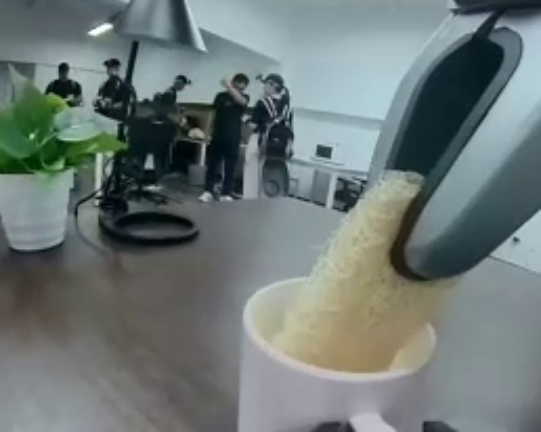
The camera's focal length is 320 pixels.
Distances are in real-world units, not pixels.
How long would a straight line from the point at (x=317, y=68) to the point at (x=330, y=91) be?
43 centimetres
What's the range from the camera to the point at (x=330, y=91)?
438 centimetres
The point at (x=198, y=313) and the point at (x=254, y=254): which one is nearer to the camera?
The point at (x=198, y=313)
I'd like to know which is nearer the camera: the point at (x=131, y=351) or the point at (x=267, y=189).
The point at (x=131, y=351)
